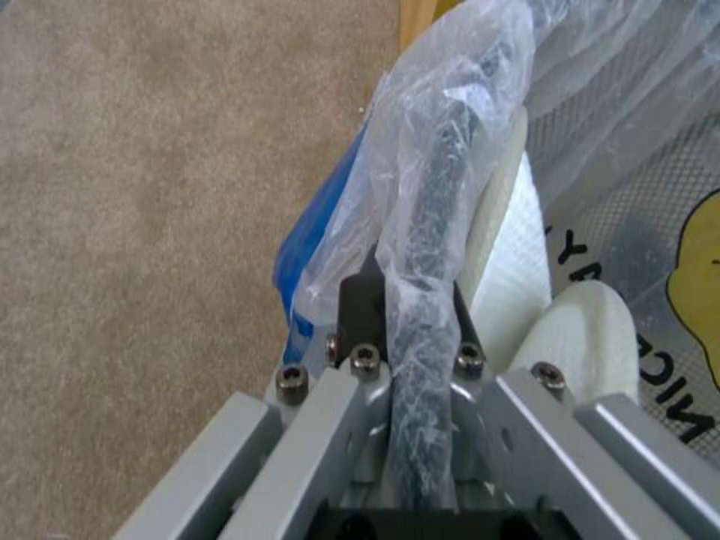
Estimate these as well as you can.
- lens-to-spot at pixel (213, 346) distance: 351 millimetres.
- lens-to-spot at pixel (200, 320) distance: 358 millimetres.
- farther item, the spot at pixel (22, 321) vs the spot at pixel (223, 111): The spot at pixel (223, 111).
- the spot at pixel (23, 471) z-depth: 289 millimetres.
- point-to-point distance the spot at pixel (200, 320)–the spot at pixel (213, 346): 25 millimetres.
